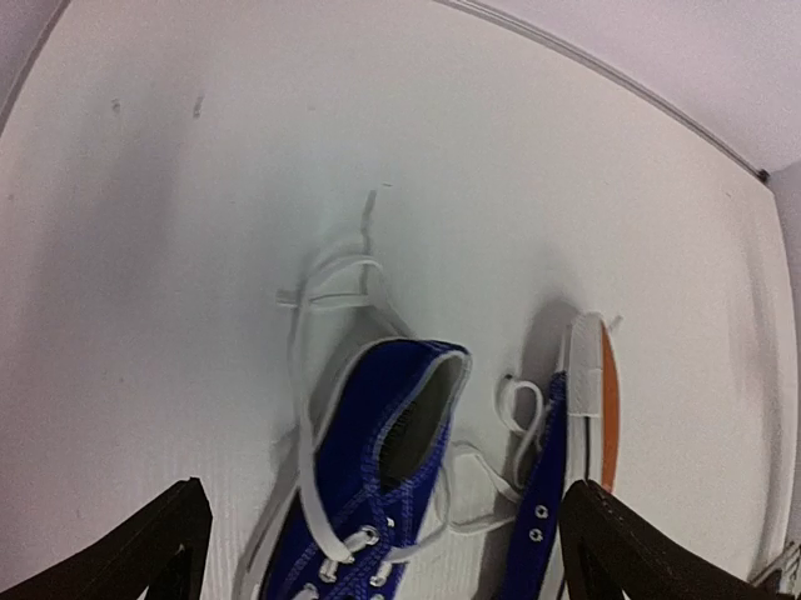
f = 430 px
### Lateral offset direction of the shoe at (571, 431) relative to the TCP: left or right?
right

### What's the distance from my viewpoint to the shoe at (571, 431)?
around 25.2 centimeters

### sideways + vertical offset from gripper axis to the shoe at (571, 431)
11.8 centimeters to the right, then 10.4 centimeters down

